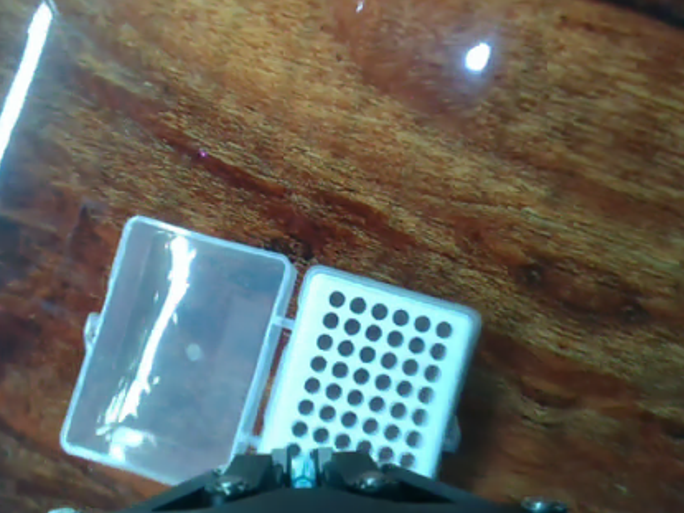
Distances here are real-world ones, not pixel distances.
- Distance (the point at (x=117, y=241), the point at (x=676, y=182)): 12 inches
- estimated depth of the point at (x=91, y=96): 16 inches
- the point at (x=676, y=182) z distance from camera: 16 inches
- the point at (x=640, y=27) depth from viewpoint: 17 inches
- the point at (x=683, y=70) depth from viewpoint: 16 inches
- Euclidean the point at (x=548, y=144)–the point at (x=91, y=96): 10 inches
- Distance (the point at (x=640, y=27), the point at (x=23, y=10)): 13 inches
